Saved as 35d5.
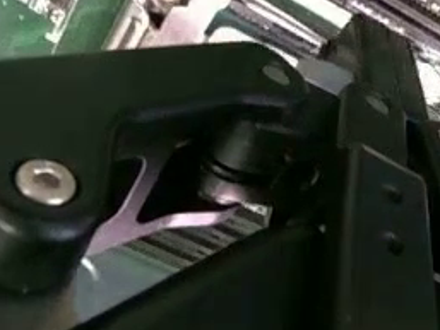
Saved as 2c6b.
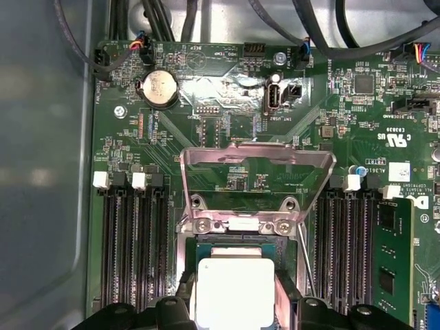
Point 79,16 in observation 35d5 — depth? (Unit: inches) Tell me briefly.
Maybe 7.5 inches.
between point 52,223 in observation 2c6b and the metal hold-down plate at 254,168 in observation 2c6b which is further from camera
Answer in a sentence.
The metal hold-down plate at 254,168 in observation 2c6b is further away.
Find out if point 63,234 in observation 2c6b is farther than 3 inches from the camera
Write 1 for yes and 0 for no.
1
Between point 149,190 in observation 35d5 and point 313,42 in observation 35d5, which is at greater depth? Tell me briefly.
Point 313,42 in observation 35d5, it's more distant.
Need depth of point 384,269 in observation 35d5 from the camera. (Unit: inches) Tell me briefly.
Estimated at 3.1 inches.
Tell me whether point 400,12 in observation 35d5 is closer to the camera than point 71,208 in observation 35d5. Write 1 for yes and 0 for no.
0
